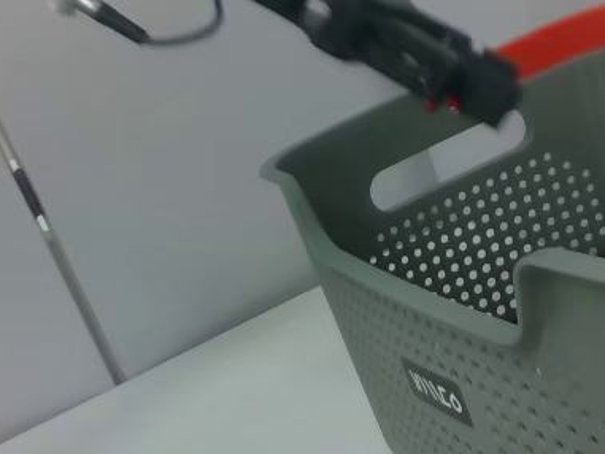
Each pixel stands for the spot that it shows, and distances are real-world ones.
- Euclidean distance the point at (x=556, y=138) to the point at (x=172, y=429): 34 centimetres.
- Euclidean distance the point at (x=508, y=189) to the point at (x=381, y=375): 18 centimetres.
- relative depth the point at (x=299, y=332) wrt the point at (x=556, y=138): 18 centimetres.
